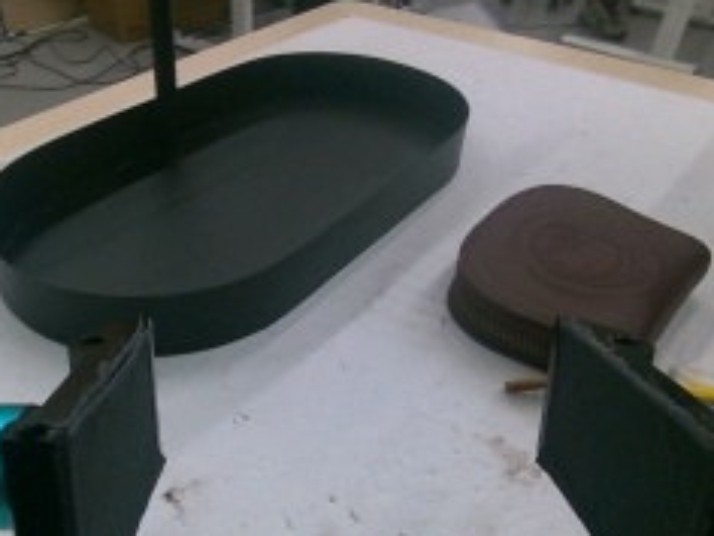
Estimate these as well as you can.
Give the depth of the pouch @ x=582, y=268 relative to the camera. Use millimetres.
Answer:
265 mm
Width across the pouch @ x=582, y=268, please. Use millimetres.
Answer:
83 mm
